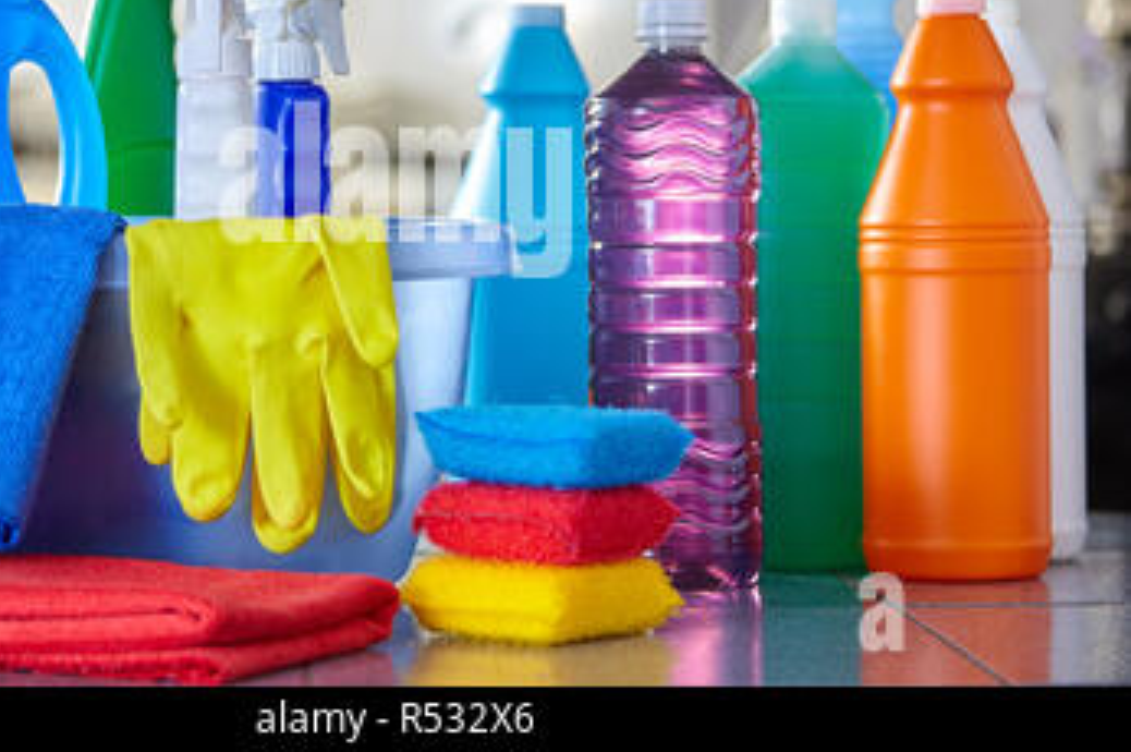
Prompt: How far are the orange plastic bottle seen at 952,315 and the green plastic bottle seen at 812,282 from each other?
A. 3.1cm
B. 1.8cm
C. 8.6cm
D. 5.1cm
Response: C.

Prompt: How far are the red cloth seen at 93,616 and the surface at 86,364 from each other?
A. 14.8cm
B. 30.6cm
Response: A.

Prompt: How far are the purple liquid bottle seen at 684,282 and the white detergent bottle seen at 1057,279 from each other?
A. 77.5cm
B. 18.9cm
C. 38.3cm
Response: B.

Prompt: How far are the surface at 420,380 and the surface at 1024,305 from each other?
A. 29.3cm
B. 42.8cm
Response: A.

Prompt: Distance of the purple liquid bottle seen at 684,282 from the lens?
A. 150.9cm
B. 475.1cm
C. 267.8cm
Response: A.

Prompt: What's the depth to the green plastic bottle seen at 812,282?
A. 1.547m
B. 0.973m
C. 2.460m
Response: A.

